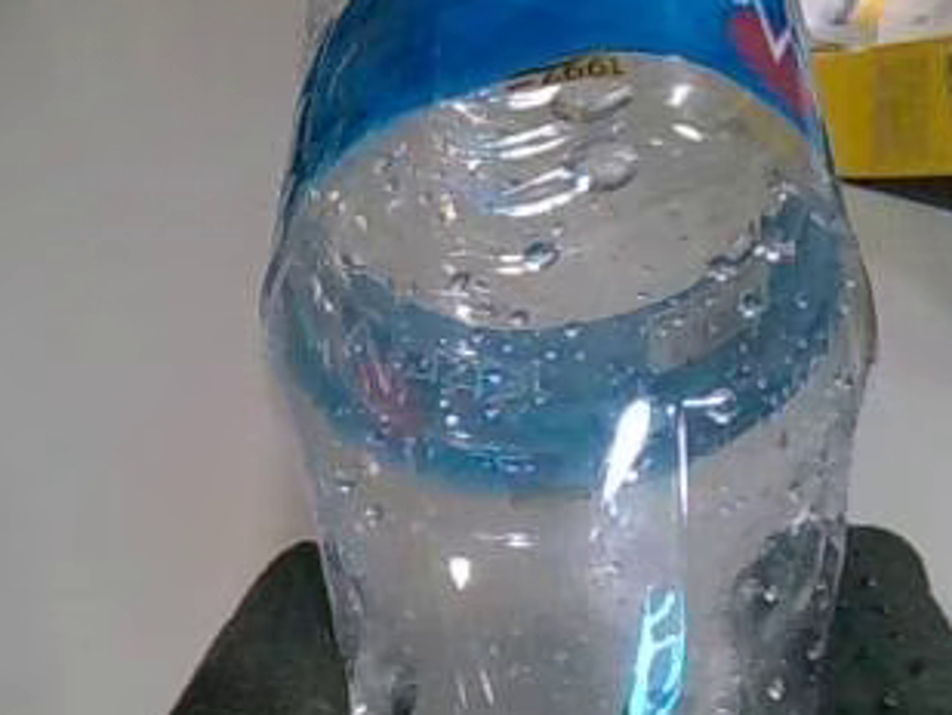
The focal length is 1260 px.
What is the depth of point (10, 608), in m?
0.216
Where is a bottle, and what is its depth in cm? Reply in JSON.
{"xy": [568, 309], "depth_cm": 8.4}
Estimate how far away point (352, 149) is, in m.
0.091
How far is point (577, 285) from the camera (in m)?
0.085
